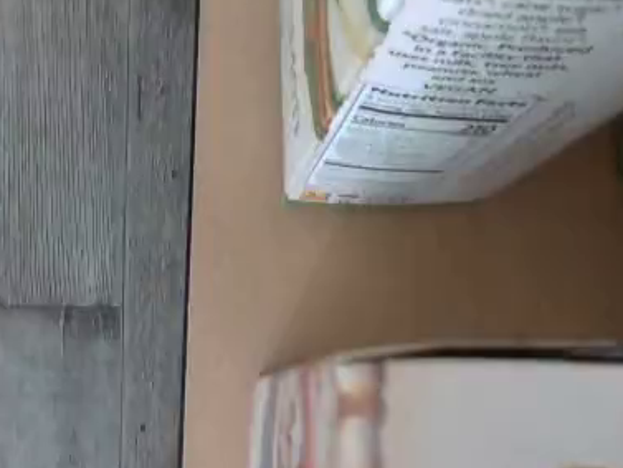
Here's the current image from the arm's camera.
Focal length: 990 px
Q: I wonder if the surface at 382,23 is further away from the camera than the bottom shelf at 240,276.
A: no
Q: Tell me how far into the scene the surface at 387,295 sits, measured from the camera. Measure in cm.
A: around 31.7 centimeters
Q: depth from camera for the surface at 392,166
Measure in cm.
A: around 26.4 centimeters
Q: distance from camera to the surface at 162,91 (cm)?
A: around 40.5 centimeters
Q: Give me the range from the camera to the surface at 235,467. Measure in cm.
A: around 30.4 centimeters
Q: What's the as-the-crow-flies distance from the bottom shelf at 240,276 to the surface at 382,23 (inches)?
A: around 6.2 inches
